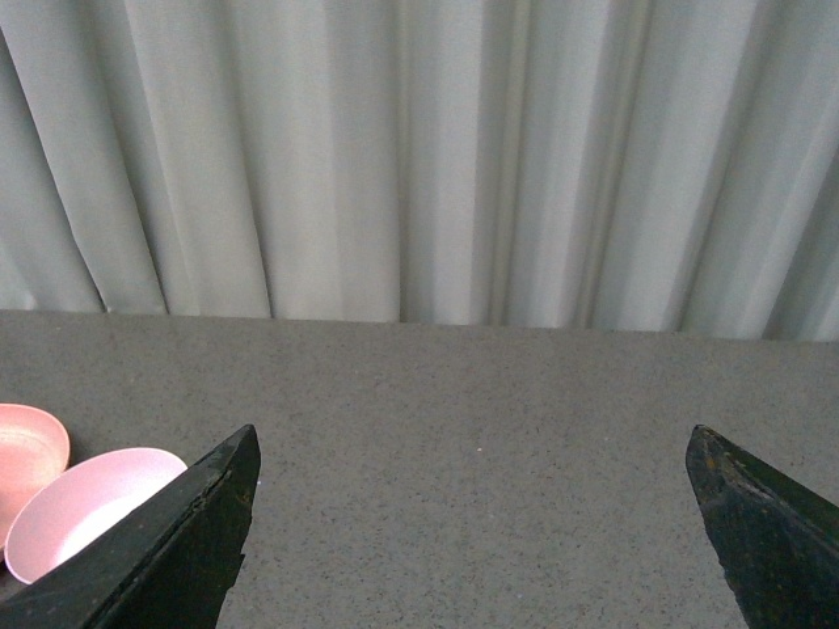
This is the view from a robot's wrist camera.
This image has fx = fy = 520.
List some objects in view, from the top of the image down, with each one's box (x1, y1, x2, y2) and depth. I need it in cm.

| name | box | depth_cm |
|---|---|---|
| pink bowl | [0, 404, 69, 558] | 49.1 |
| pink bowl | [5, 448, 186, 583] | 41.6 |

